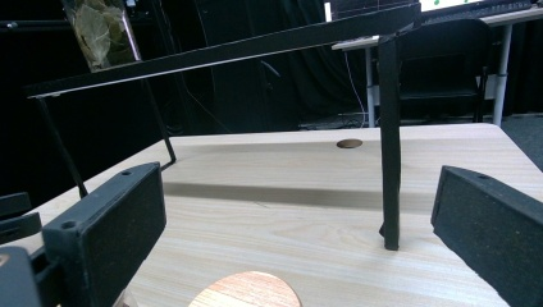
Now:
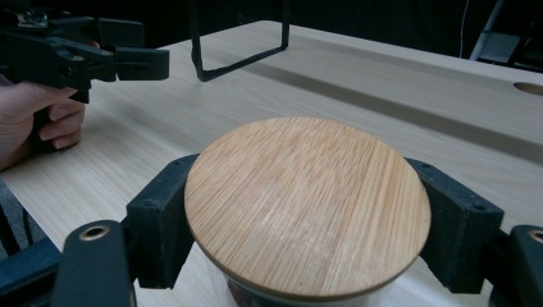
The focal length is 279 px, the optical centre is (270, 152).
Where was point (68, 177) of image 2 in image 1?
out of view
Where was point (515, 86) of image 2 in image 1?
[337, 145]
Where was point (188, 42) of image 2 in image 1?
[94, 179]
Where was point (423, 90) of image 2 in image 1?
[269, 168]
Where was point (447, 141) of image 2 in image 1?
[270, 208]
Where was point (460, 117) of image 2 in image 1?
[288, 184]
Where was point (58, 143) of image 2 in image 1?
out of view
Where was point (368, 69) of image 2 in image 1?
[234, 162]
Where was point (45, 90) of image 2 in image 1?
out of view
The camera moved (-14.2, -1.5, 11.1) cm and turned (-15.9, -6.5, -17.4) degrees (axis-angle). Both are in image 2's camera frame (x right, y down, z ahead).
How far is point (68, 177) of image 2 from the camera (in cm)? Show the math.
Same point in image 1: out of view, so can't triangulate
Depth ≈ 22.5 cm
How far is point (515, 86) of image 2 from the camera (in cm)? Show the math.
Same point in image 1: (337, 145)
Lens distortion: small
Without the rotation = (337, 145) rotated by (15.9, 6.5, 17.4) degrees = (386, 92)
Disparity in x = 386 − 515 = -129 px
Pixels from centre = 386 − 270 = 116 px
Depth = (focal length × move right − pixels from centre × move ahead) ÷ disparity = (279 × (-14.2) − 116 × 11.1) ÷ (-129) = (-3961.8 − 1287.6) ÷ (-129) = -5249.4 ÷ (-129) = 40.7 cm
